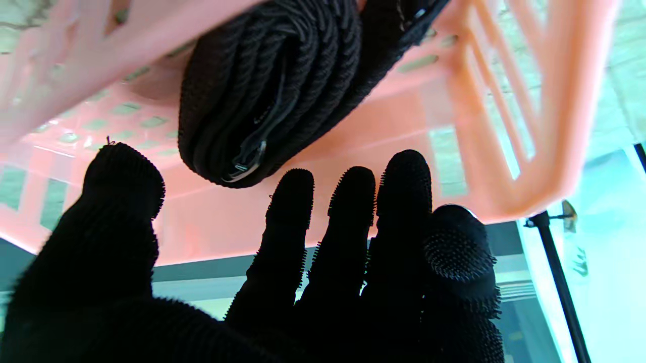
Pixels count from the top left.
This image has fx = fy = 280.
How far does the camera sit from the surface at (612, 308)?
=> Approx. 1.165 metres
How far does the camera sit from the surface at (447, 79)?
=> Approx. 0.144 metres
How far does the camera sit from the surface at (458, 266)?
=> Approx. 0.072 metres
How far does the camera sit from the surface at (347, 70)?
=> Approx. 0.097 metres
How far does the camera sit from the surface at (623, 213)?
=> Approx. 1.206 metres
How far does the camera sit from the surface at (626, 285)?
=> Approx. 1.148 metres
